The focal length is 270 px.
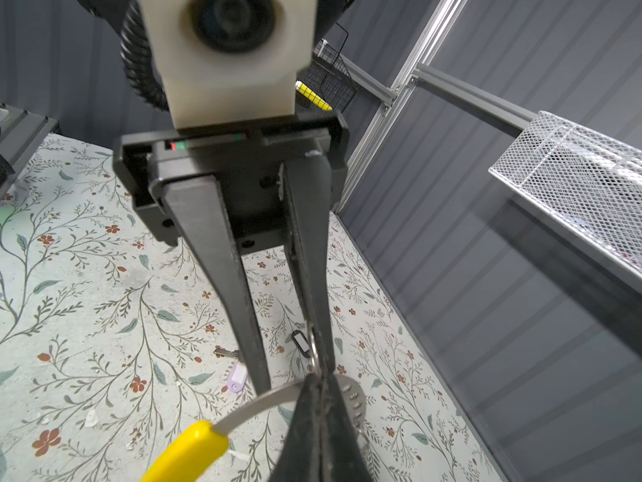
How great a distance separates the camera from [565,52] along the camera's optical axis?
0.49 metres

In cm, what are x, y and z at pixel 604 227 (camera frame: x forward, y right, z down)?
(34.9, 36.9, -1.7)

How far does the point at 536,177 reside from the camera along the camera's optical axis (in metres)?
0.41

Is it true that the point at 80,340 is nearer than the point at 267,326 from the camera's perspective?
Yes

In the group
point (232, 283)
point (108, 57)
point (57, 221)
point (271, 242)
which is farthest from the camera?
point (108, 57)

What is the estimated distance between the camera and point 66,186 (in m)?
0.45

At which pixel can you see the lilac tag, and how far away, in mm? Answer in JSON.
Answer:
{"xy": [238, 378], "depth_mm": 359}

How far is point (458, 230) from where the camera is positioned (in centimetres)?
61.7

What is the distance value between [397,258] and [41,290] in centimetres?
68.7

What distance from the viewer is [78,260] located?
36.8 centimetres

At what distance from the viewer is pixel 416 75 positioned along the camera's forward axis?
29.35 inches

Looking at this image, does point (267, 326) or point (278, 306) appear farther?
point (278, 306)

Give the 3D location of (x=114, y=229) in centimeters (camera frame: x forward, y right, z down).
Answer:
(43.3, -33.0, -1.7)

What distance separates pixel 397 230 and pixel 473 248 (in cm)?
21.1

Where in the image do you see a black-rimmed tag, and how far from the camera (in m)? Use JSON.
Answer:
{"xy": [300, 342], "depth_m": 0.448}

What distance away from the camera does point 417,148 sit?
0.73 m

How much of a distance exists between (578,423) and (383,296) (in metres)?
0.38

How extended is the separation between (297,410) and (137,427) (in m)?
0.30

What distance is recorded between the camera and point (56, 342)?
29.2 cm
